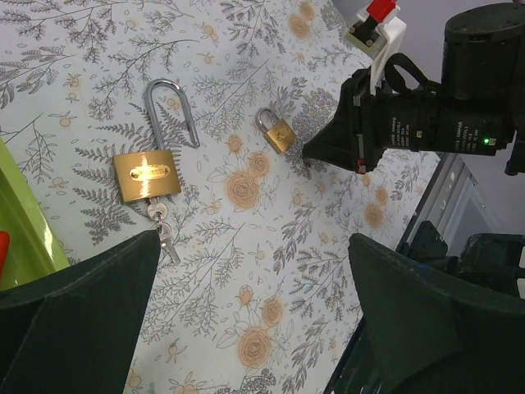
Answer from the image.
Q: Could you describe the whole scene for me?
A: A light cloth printed with leaves and round flowers covers a surface, with a large long-shackled padlock, some keys and a smaller padlock lying on it. A black robotic arm comes in from the upper right, and part of a green container with something red inside shows at the left edge. Two dark gripper fingers are in the foreground.
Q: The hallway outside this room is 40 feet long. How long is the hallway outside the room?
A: The hallway is 40 feet long.
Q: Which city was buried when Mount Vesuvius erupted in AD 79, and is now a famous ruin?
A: Pompeii was buried by the eruption, as was nearby Herculaneum.
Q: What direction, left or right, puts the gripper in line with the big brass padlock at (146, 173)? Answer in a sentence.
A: To grasp the big brass padlock at (146, 173), the jaws have to slide left.
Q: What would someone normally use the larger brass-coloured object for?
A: Locking something shut
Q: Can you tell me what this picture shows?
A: Two brass padlocks, one large and one small, lie on a floral-patterned cloth while a black robotic arm reaches in from the upper right.
